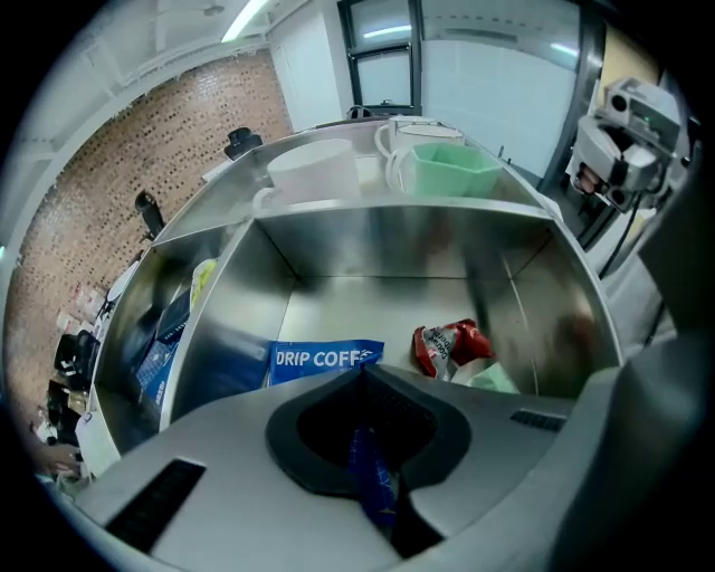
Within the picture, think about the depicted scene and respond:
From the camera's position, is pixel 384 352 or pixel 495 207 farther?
pixel 384 352

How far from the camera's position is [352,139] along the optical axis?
29.4cm

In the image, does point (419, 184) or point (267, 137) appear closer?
point (419, 184)

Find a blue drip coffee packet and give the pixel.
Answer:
(320, 358)

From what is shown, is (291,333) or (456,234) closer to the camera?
(456,234)

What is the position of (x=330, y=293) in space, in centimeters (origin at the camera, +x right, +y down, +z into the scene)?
(-2.7, 0.8, 15.2)

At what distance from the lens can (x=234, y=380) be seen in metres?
0.095

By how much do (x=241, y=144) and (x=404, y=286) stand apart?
2.408 metres

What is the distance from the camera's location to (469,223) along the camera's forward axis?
3.72 inches

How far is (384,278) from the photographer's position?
150mm

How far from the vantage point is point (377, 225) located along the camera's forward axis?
0.349 feet

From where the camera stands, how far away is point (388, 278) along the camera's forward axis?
0.149 meters

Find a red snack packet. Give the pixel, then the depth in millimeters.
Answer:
[446, 343], 102 millimeters

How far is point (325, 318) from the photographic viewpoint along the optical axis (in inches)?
5.52

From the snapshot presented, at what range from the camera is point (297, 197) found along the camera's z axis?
13.3 cm

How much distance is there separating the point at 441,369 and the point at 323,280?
0.404ft

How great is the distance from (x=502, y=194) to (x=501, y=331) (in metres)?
0.131

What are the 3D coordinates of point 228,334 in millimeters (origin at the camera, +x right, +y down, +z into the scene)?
(-89, 34, 95)

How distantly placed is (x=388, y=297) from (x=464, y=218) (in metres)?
0.082
